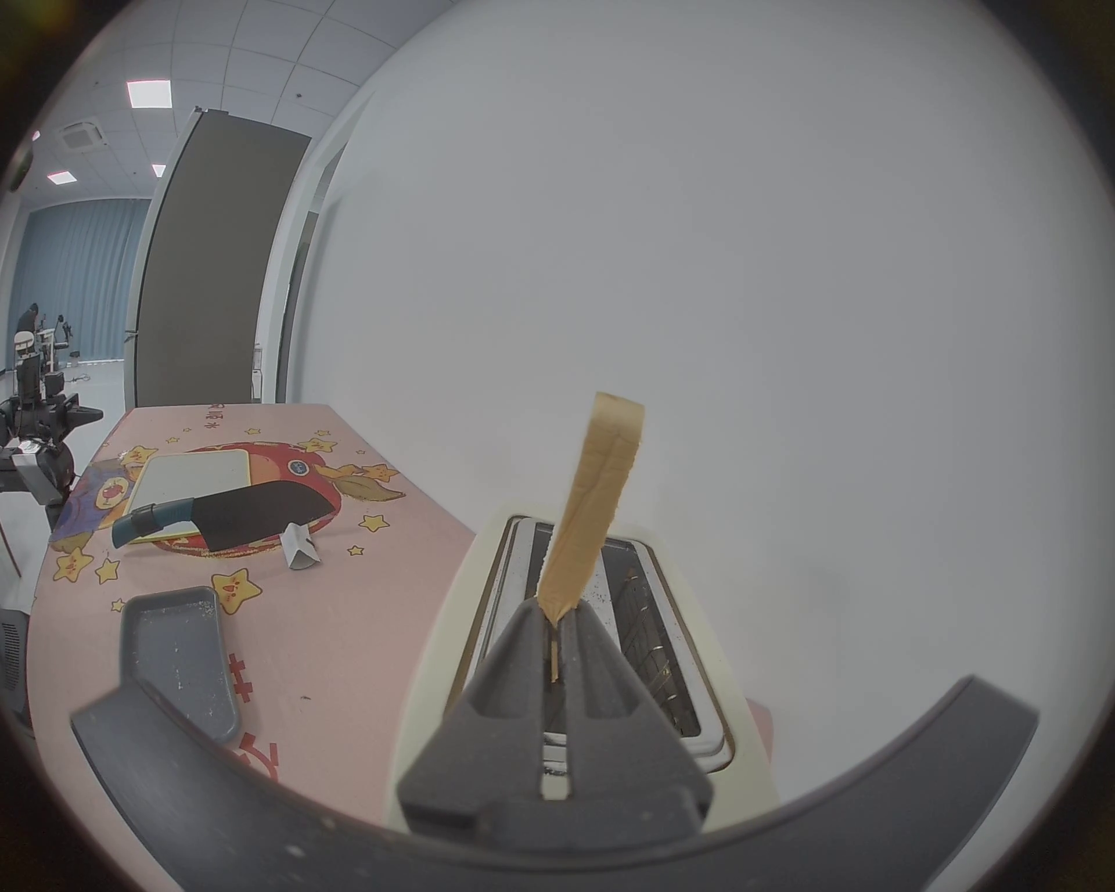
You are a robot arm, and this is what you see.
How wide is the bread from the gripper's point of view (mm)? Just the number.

11

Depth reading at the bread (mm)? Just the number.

68

